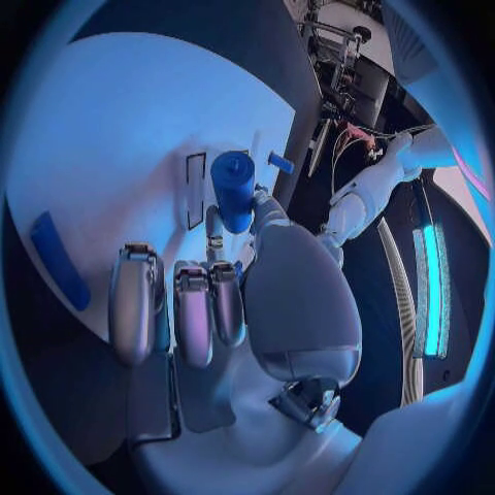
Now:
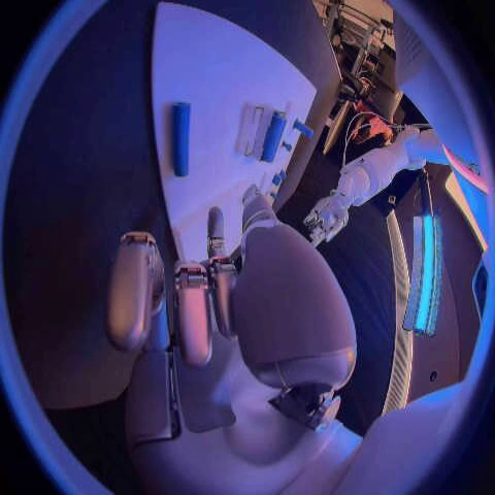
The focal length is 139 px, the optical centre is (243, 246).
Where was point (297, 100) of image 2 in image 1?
[269, 127]
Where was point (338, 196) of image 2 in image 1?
[330, 233]
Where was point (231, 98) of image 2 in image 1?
[138, 158]
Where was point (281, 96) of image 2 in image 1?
[241, 126]
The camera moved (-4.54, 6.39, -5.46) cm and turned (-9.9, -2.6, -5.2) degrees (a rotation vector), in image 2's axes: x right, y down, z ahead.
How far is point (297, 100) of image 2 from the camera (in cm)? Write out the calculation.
Same point in image 1: (269, 127)
Lens distortion: too large to triangulate
Estimated depth ≈ 20.6 cm
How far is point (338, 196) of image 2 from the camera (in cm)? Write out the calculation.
Same point in image 1: (330, 233)
Lens distortion: too large to triangulate
Estimated depth ≈ 36.3 cm
